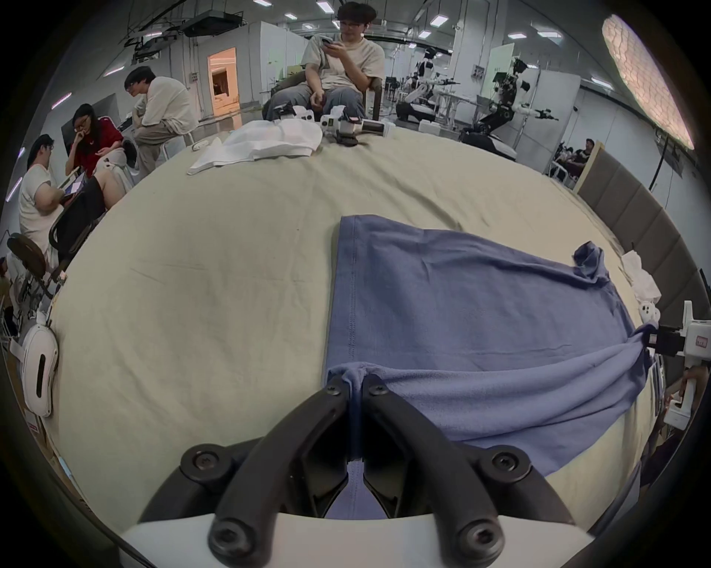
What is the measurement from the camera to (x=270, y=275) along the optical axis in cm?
19.7

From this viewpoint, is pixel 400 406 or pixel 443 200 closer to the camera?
pixel 400 406

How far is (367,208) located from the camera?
0.900ft

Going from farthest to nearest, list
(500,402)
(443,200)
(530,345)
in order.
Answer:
(443,200) > (530,345) > (500,402)

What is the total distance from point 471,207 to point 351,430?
0.366 metres

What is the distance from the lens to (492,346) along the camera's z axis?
0.162 m

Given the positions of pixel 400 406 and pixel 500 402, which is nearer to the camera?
pixel 400 406

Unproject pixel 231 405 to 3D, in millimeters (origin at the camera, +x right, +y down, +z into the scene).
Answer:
(-94, 91, 124)

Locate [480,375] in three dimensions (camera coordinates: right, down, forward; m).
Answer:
(0.101, 0.074, 0.142)

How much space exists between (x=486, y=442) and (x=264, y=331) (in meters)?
0.204

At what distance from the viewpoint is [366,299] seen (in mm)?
186

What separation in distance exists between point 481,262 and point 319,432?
0.788ft

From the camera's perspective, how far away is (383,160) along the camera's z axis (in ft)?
1.304

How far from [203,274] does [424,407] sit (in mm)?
246

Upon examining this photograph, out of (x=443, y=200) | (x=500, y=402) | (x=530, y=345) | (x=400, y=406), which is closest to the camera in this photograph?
(x=400, y=406)

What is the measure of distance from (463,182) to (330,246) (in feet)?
1.148

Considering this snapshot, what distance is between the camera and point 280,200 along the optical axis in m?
0.277

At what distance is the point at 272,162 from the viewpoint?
1.204ft

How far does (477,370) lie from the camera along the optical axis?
5.80 inches

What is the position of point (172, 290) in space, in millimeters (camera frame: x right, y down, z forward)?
(-206, 7, 176)

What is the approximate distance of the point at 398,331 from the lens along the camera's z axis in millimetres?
170

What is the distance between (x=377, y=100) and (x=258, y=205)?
108.6cm

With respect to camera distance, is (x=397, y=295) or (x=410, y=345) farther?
(x=397, y=295)
